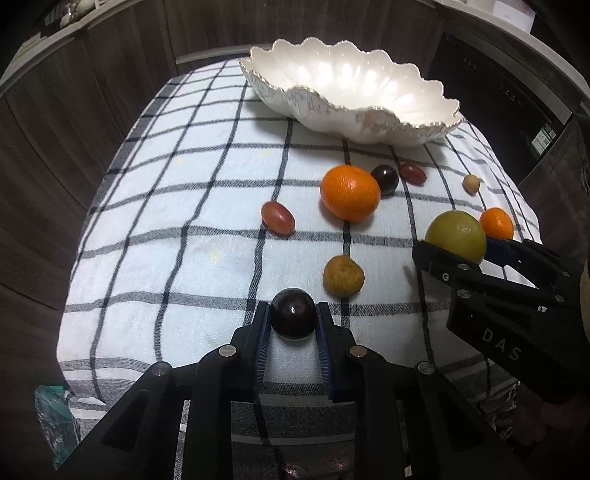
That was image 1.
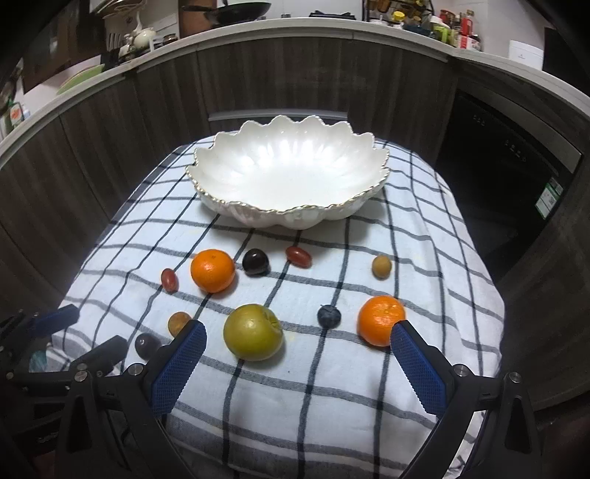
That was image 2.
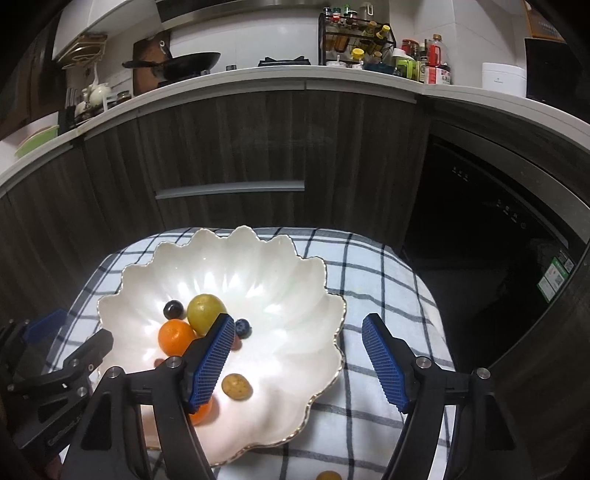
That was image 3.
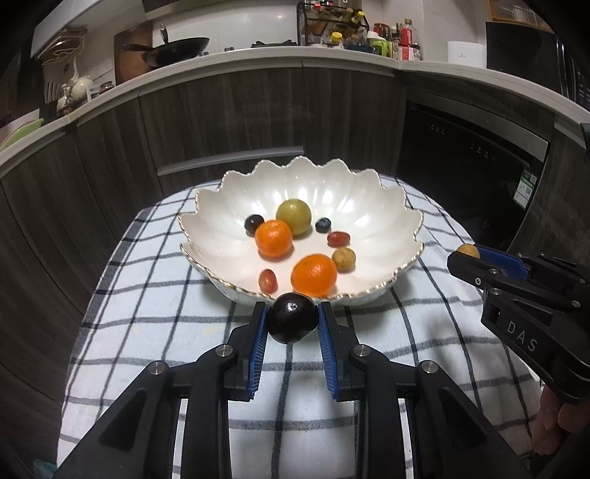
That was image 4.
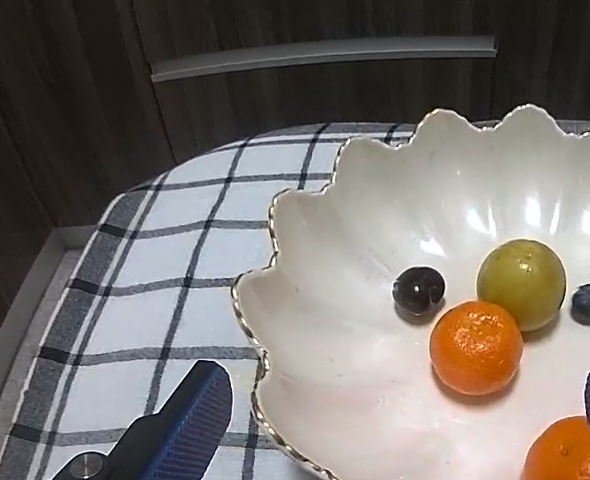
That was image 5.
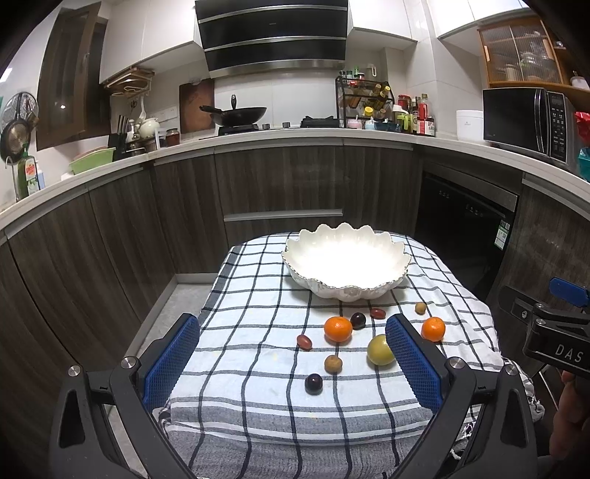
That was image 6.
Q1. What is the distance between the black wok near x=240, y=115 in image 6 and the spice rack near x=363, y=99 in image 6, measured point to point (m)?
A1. Roughly 0.756 m in a straight line.

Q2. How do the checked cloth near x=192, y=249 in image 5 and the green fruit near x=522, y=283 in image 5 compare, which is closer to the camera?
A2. The green fruit is the nearer one.

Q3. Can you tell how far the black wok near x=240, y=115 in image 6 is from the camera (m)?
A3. Maybe 1.014 m.

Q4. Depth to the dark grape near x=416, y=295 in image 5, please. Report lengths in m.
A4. About 0.244 m from the camera.

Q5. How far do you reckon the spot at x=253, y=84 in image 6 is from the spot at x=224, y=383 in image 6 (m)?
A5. It's about 1.585 m.

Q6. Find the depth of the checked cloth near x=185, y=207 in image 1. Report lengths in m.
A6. Approximately 0.172 m.

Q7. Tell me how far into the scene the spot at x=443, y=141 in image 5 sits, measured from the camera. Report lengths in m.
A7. The camera is 0.292 m from the spot at x=443, y=141 in image 5.

